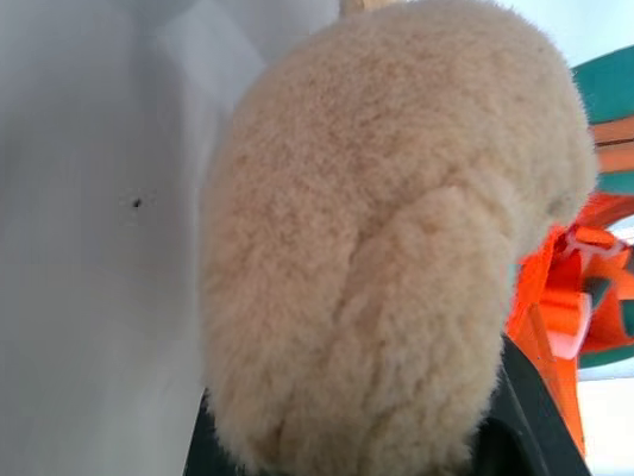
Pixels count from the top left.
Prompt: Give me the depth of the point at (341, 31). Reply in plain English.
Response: It's roughly 6.5 centimeters from the lens.

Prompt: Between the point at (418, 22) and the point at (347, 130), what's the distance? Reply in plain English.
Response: Roughly 1.9 centimeters.

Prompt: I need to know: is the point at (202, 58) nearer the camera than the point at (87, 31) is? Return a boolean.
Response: False

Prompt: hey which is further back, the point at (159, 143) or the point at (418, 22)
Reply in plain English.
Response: The more distant is the point at (159, 143).

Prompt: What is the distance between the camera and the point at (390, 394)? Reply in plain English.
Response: It's about 5.2 centimeters away.

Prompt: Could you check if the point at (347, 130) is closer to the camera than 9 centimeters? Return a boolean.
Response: True

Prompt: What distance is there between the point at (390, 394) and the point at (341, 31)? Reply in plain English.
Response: About 4.8 centimeters, straight-line.

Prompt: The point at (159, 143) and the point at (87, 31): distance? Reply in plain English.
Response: They're about 3.7 centimeters apart.

